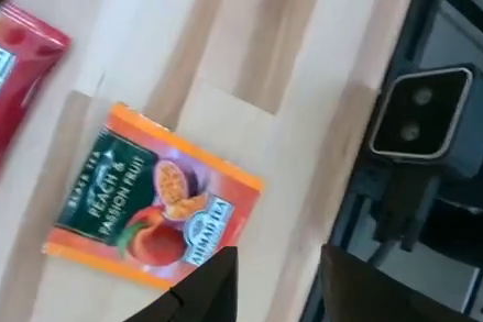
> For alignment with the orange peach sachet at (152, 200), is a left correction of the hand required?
Yes
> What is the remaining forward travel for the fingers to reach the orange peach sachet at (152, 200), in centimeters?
Approx. 4.8 centimetres
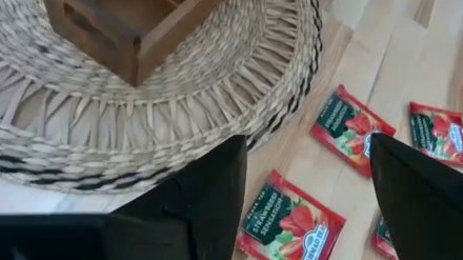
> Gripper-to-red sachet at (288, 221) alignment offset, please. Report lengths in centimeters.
0.3 centimetres to the left / 13.2 centimetres down
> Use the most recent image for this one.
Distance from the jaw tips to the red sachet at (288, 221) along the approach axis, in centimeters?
Approx. 12.0 centimetres
